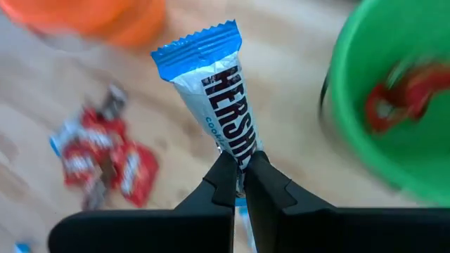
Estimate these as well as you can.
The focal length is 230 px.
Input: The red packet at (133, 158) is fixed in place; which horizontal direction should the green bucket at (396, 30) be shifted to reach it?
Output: left
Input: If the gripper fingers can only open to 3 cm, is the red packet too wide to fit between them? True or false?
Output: true
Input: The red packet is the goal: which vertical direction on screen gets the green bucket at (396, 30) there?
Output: down
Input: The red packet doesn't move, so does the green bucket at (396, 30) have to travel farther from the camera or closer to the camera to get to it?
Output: farther
